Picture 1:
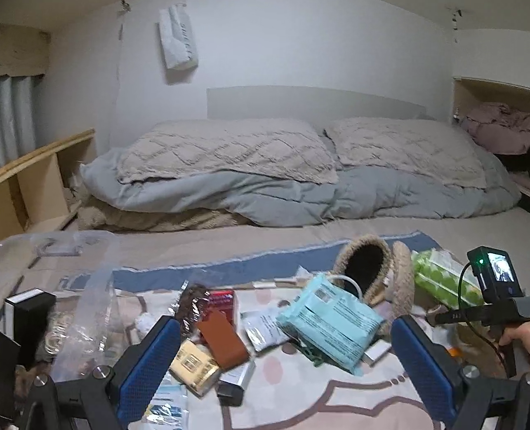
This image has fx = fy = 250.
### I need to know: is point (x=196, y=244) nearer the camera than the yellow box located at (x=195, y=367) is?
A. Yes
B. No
B. No

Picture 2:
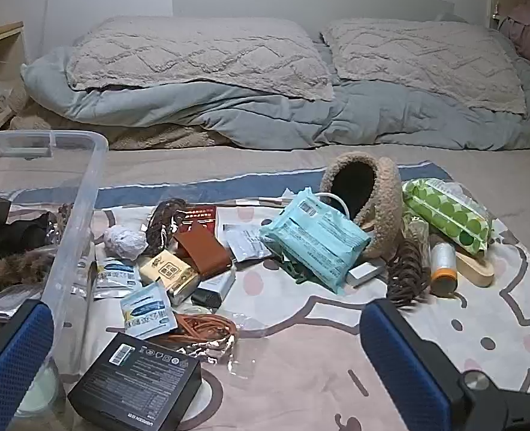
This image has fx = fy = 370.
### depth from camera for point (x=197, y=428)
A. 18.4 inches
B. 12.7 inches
B. 12.7 inches

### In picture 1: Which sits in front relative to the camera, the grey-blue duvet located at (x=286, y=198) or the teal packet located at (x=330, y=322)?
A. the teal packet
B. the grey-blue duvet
A. the teal packet

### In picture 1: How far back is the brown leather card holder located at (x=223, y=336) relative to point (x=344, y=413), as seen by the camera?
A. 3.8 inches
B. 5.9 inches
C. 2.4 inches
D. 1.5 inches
A. 3.8 inches

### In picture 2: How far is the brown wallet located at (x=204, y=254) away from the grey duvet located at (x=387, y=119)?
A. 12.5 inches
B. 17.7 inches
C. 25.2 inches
C. 25.2 inches

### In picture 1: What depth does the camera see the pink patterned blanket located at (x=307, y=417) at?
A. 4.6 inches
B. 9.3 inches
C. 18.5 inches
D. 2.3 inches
B. 9.3 inches

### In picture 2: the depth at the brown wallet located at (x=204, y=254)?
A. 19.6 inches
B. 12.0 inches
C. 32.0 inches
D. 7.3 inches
A. 19.6 inches

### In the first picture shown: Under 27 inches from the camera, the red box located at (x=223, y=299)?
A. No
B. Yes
B. Yes

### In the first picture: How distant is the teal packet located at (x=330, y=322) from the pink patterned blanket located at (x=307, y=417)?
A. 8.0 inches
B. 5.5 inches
B. 5.5 inches

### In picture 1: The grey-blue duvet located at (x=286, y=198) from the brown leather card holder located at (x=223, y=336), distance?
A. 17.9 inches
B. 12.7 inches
A. 17.9 inches

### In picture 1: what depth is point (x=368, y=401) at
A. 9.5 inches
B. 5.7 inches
A. 9.5 inches

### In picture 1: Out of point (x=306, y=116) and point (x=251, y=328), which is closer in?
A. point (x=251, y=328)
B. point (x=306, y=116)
A. point (x=251, y=328)

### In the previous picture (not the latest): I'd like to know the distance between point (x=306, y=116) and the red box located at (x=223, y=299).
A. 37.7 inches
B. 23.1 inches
A. 37.7 inches

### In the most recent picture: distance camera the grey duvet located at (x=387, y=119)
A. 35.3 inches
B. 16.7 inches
A. 35.3 inches

